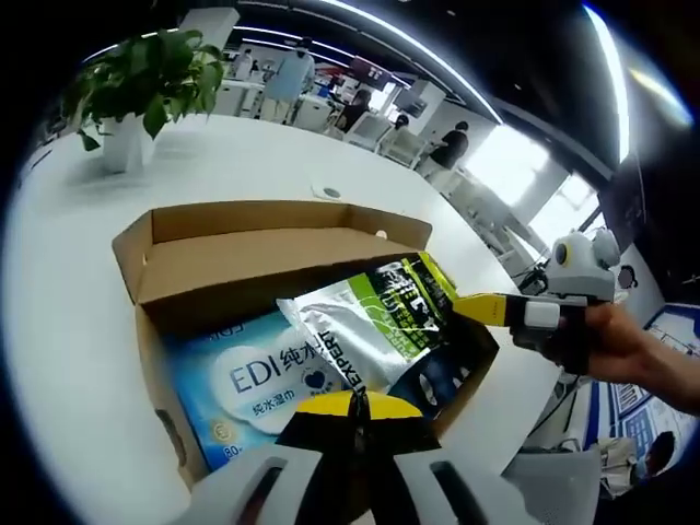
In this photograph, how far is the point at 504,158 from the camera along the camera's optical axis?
3.41 metres

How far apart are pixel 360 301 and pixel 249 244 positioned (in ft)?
0.42

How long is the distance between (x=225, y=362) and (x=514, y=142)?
17.194ft

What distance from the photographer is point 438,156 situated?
2.83m

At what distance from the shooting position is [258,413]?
5.02 inches

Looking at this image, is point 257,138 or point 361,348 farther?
point 257,138

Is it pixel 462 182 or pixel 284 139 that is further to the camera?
pixel 462 182

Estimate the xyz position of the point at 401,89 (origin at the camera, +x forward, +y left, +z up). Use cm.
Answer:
(236.0, -58.9, 279.2)

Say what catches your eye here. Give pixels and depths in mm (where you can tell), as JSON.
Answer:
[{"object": "open cardboard shoe box", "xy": [141, 238]}, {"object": "dark package", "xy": [439, 383], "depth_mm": 172}, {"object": "potted plant", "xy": [130, 93]}, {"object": "small round grommet", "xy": [326, 193], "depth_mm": 457}, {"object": "silver-and-green soft pouch", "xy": [366, 322], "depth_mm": 147}]

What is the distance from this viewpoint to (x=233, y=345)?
0.481 ft

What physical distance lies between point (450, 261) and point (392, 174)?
19.55 inches

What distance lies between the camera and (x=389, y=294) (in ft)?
0.56

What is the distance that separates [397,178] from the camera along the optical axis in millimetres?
824

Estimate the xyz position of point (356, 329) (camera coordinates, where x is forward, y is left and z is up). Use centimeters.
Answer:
(14.0, 0.3, -2.7)

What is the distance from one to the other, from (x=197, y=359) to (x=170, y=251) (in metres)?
0.11

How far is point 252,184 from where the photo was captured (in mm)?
362

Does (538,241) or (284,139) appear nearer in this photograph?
(284,139)

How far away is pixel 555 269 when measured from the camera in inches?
7.21
